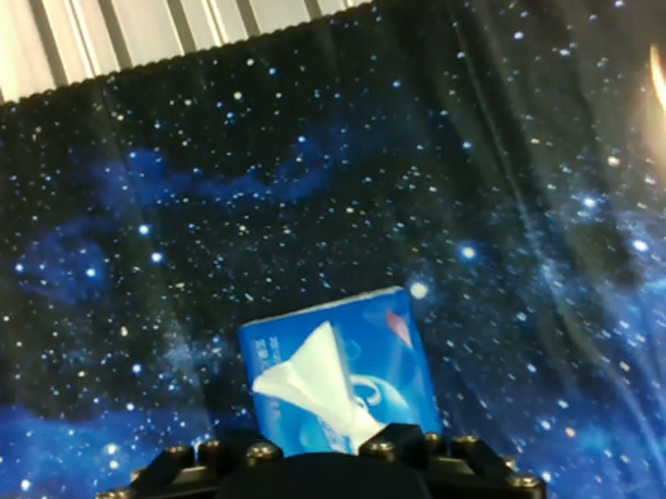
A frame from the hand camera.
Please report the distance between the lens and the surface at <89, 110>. It's 16.0 inches away.
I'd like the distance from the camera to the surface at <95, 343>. 15.5 inches or so.
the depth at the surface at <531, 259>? About 15.9 inches.
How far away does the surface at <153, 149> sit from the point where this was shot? Around 15.9 inches.
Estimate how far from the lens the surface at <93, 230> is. I'd estimate 15.8 inches.
